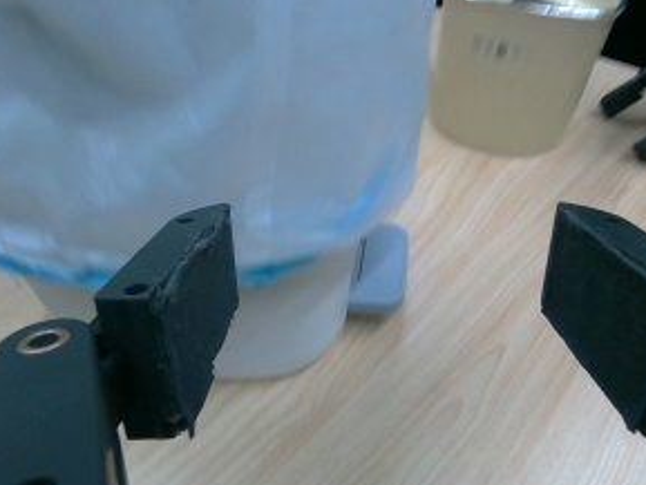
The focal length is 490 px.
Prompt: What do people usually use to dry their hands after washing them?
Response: A towel.

Prompt: How do the surface at (34, 195) and the surface at (235, 470) compare, which is closer to the camera?
Response: The surface at (34, 195)

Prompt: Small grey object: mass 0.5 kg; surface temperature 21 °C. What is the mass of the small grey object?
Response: The small grey object has a mass of 0.5 kg.

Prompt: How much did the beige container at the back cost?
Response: I can't tell its price from the photo.

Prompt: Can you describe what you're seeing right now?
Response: I see my two black gripper jaws over a light wood-grain surface, with a white container draped in a pale plastic bag, a small grey object beside it and a beige container behind.

Prompt: What's farther from the viewpoint: the surface at (119, 206) or the surface at (510, 300)?
Response: The surface at (510, 300)

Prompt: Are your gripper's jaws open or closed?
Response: Open, with nothing between them.

